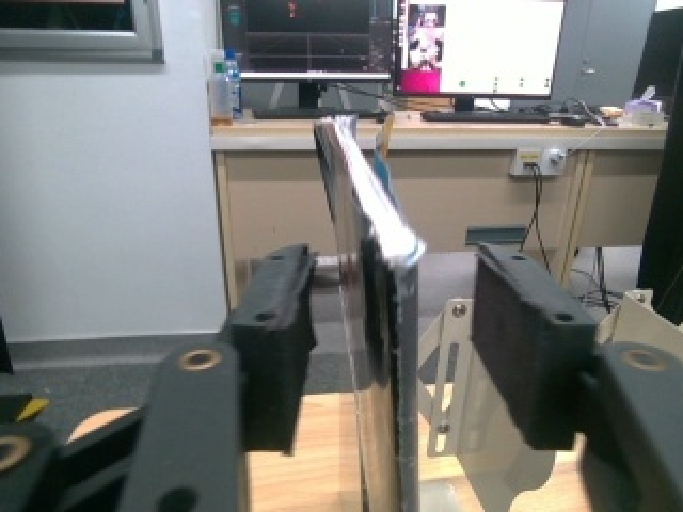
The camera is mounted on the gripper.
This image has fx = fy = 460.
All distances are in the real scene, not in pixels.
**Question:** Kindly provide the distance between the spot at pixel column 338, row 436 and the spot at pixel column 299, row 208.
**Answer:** 1.13 m

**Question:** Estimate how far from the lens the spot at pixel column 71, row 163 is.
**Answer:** 1.33 m

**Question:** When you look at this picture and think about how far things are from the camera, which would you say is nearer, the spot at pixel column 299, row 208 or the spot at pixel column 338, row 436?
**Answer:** The spot at pixel column 338, row 436

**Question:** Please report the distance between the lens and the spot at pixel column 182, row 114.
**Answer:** 1.31 m

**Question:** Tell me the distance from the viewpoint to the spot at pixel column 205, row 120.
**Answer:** 1.33 m

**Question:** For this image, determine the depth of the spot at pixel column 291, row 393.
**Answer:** 0.08 m

